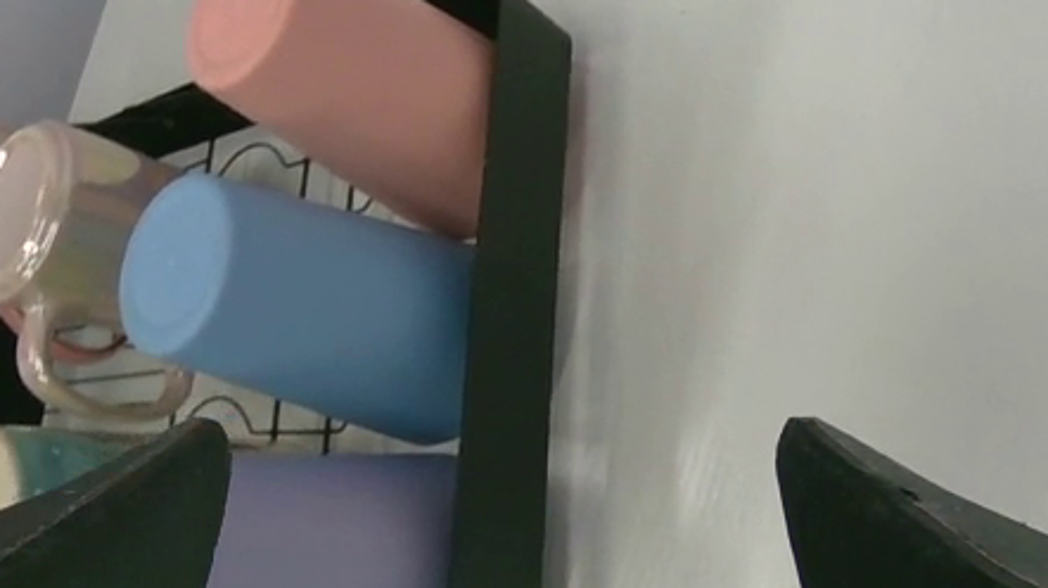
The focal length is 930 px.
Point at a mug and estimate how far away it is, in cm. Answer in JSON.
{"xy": [321, 307], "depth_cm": 29.7}
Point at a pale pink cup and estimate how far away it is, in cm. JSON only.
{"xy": [304, 41], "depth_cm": 29.6}
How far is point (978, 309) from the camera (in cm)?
29.4
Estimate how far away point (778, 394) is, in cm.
32.6
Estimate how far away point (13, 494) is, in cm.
30.1
